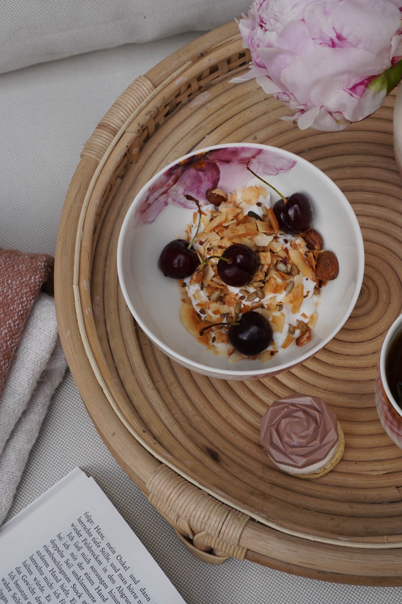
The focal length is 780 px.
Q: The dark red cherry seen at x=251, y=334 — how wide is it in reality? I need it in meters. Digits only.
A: 0.026
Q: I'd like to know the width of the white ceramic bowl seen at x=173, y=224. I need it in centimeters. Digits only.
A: 15.3
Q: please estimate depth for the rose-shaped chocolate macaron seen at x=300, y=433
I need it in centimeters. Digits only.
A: 48.2
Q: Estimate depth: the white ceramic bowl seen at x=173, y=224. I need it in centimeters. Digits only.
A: 51.6
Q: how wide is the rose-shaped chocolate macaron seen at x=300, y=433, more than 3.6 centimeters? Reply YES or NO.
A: YES
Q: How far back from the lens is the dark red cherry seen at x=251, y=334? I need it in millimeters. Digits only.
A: 467
